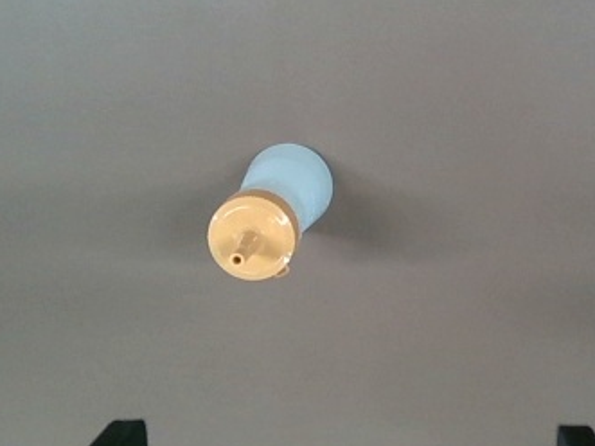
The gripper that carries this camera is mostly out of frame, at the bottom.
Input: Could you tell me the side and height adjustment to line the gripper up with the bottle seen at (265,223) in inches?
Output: left 2.7, then up 0.3
